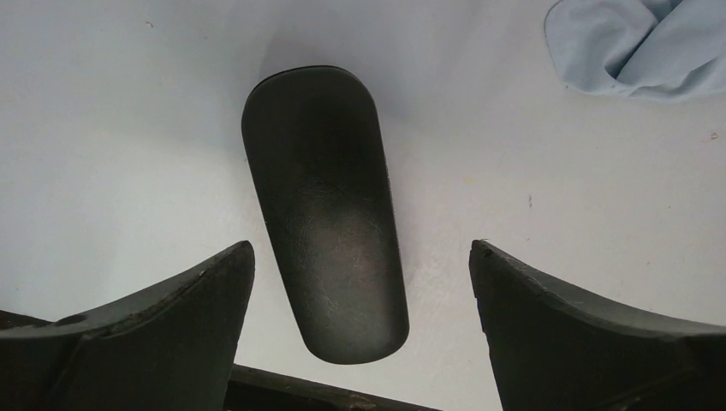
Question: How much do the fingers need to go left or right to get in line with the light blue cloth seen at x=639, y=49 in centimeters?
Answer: 13.7 centimeters to the right

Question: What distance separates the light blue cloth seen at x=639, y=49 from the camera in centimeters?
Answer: 17.9 centimeters

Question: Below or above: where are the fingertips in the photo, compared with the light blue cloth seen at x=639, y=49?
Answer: below

